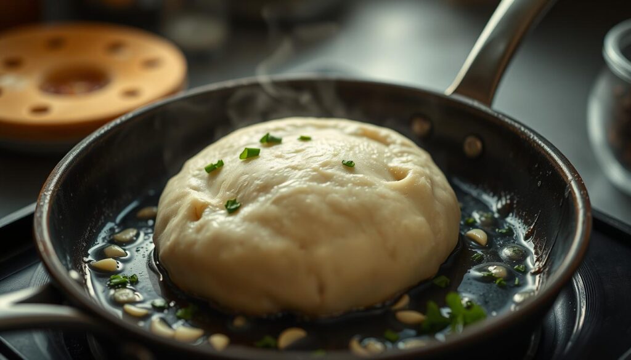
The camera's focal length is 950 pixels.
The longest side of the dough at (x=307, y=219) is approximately 13 centimetres.
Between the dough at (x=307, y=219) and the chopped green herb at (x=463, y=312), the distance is 8 centimetres.
